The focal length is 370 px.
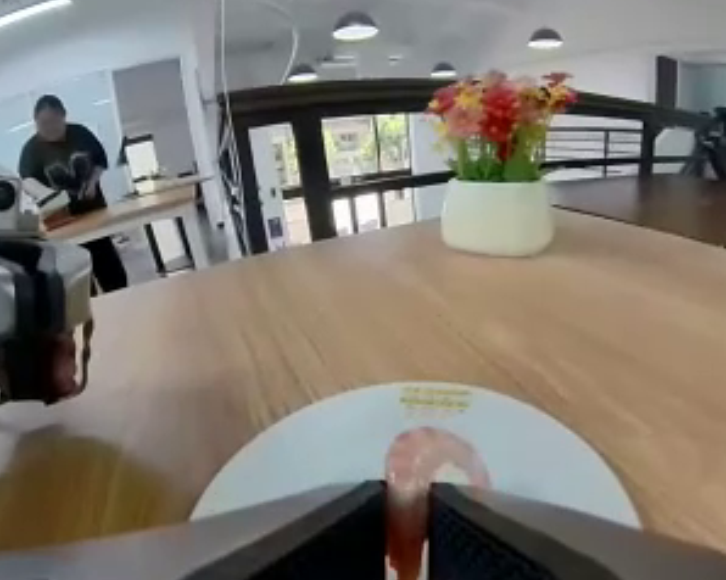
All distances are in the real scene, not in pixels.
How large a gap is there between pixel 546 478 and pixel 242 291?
32.5 cm

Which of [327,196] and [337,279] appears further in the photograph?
[327,196]

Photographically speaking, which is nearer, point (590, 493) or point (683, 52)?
point (590, 493)

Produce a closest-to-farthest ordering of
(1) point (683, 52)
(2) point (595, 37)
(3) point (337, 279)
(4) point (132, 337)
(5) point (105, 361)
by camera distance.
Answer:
(5) point (105, 361) < (4) point (132, 337) < (3) point (337, 279) < (1) point (683, 52) < (2) point (595, 37)

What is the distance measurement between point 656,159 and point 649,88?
5.261 meters

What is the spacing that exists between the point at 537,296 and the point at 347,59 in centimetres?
714.7

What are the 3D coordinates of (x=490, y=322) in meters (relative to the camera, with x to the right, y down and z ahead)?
(0.088, 0.023, 0.244)

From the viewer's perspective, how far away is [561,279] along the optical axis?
0.978 ft

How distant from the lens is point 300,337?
0.263 meters

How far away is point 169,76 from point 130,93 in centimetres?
55.2

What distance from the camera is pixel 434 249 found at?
42.0cm

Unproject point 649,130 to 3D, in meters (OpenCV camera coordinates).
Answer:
(1.157, -0.683, 1.191)

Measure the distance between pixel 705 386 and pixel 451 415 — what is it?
14.4cm

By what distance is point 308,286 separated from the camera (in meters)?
0.357

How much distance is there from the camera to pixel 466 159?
35.4 cm

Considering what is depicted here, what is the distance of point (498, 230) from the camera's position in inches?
14.27

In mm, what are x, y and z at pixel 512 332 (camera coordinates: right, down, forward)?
(99, 28, 228)

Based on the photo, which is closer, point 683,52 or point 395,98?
point 395,98

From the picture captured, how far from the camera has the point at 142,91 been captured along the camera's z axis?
4261mm

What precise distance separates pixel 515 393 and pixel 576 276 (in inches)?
7.28

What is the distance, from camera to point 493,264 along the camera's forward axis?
0.350 meters

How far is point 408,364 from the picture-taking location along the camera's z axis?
213 mm

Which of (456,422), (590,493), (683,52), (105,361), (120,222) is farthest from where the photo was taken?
(683,52)
